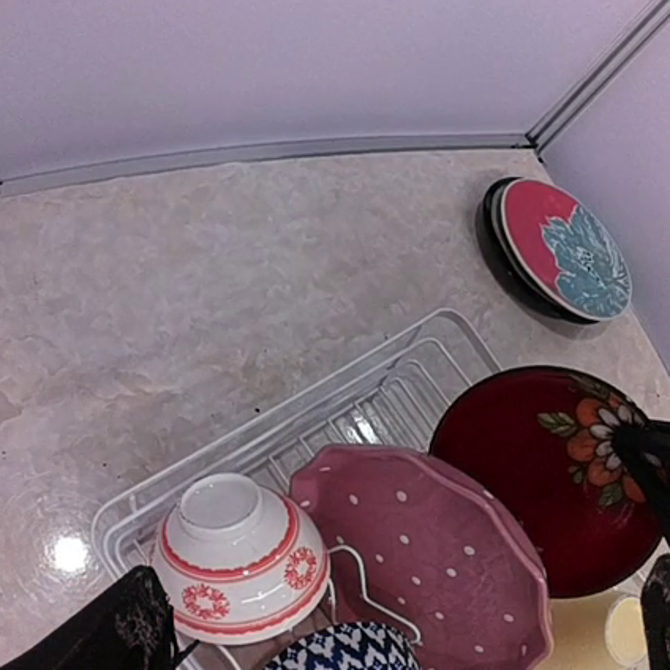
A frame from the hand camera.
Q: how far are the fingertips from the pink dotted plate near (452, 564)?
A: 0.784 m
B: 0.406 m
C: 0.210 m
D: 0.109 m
C: 0.210 m

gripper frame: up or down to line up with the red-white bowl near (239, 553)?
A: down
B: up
A: down

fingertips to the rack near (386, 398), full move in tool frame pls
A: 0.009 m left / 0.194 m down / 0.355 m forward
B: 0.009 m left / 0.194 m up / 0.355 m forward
A: 0.009 m left / 0.194 m down / 0.355 m forward

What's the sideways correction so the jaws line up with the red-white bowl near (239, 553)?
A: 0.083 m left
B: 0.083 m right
A: 0.083 m left

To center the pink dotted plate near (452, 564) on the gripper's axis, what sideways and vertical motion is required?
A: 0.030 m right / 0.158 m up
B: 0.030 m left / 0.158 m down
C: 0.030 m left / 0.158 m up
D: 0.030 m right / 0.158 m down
D: 0.030 m right / 0.158 m down

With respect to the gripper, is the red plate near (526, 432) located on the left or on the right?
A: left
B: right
B: right

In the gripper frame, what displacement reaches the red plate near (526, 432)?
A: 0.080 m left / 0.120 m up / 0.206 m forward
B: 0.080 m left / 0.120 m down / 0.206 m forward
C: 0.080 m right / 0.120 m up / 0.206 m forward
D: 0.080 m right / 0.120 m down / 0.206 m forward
D: 0.080 m right / 0.120 m down / 0.206 m forward

